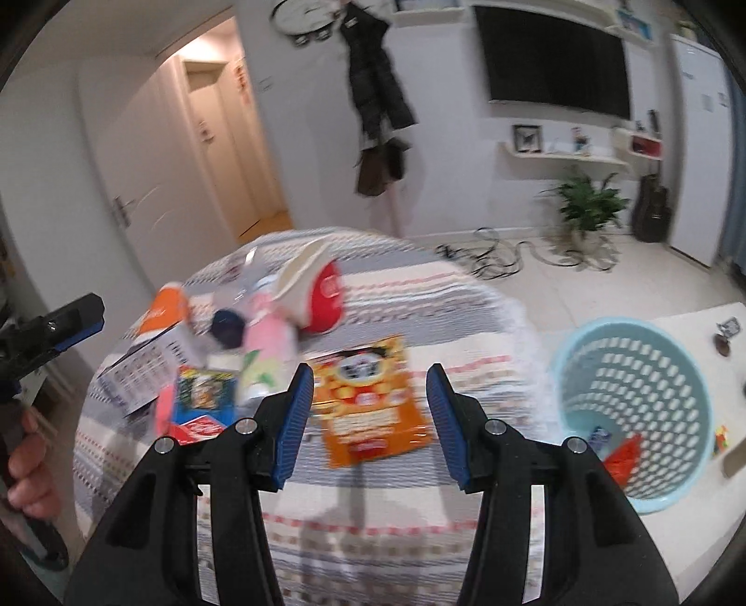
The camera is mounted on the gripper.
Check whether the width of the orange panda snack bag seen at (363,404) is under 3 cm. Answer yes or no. No
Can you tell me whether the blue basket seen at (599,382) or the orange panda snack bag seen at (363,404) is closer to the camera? The orange panda snack bag
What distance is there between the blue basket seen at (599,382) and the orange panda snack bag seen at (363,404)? 39.5 cm
